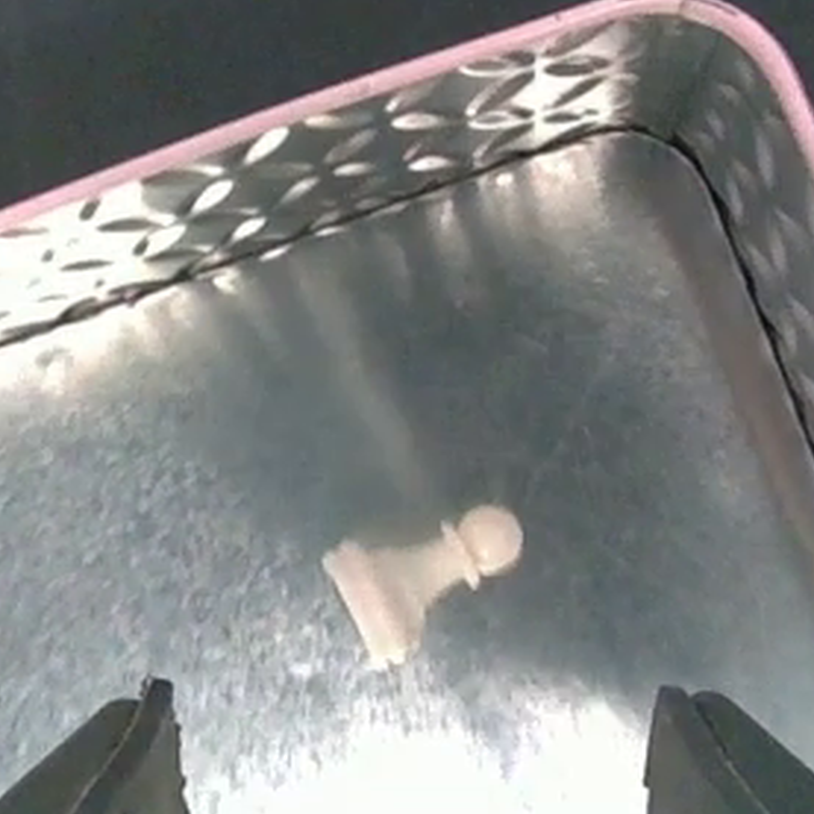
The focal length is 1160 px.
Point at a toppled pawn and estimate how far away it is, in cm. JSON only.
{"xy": [389, 589], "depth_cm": 15.1}
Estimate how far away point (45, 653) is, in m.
0.156
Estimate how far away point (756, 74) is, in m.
0.111
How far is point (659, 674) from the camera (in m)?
0.146
